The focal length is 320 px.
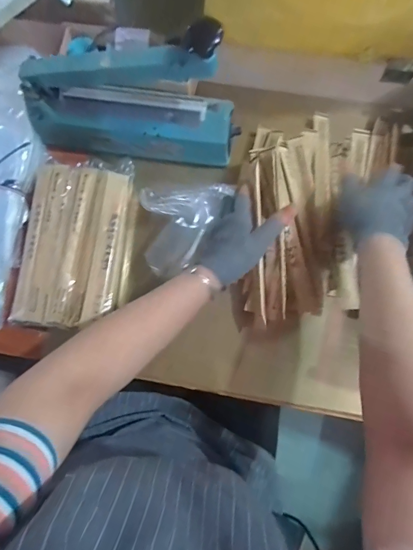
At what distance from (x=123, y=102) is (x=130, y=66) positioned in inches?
2.58

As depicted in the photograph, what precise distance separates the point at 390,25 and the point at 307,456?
0.907 m

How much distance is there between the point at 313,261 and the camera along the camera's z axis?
44.2 centimetres

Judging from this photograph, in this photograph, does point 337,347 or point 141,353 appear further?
point 337,347

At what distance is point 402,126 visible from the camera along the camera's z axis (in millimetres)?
515

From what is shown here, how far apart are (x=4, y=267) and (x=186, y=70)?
376 millimetres

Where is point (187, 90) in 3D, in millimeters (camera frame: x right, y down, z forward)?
(-29, -277, 476)

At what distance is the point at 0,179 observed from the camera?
466mm

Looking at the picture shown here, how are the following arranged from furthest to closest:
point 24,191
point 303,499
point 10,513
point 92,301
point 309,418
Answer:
point 309,418
point 303,499
point 24,191
point 92,301
point 10,513

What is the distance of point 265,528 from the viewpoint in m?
0.237

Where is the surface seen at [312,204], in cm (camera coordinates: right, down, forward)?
(15.2, -10.1, 45.6)

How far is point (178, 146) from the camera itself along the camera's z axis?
0.481m

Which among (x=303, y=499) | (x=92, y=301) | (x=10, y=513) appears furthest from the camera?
(x=303, y=499)

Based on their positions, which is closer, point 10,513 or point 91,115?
point 10,513

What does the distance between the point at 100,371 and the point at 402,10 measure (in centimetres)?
54.8

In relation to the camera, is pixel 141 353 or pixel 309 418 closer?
pixel 141 353

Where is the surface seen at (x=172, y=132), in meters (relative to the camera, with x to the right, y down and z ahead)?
(-0.049, -0.206, 0.457)

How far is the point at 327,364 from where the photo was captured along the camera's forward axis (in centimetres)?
46.8

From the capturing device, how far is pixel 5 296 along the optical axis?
0.471 meters

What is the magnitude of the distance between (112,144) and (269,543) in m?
0.515

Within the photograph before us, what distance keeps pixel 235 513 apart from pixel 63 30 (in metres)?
0.653

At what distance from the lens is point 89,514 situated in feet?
0.695

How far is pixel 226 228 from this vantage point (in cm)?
40.3
